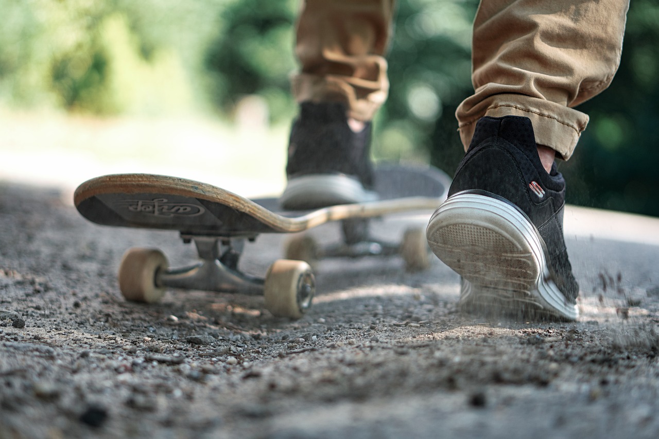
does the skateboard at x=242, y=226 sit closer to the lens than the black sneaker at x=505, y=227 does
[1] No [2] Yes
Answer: 1
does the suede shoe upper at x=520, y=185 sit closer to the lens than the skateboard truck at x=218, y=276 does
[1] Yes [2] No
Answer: 1
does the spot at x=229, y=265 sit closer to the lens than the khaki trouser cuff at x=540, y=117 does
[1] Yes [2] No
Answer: 2
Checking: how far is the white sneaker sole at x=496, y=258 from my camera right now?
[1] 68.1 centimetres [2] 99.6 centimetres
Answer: 1
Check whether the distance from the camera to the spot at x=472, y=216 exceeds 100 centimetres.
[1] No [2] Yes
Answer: 1
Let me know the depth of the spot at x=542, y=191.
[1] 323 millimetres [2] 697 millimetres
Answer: 2
